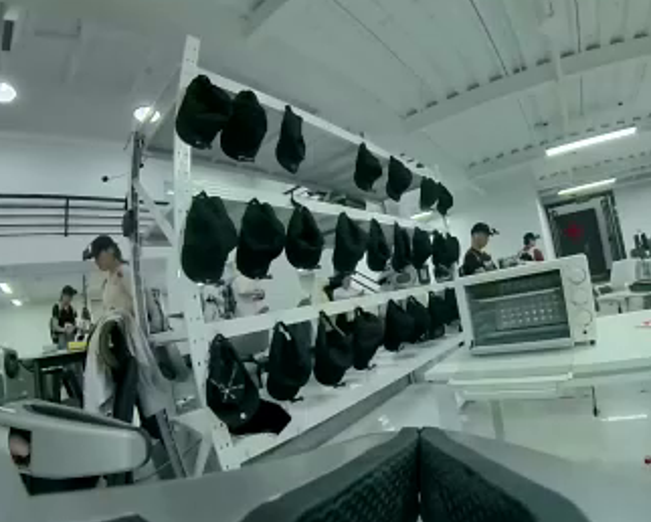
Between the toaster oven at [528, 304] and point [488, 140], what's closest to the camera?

I'd say the toaster oven at [528, 304].

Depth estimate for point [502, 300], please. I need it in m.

Roughly 0.827 meters from the viewpoint.

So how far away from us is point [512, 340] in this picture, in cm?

Roughly 80.0 centimeters.

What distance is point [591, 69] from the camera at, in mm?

Maybe 1769 millimeters.

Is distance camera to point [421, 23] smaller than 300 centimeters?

Yes

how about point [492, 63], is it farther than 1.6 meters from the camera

Yes

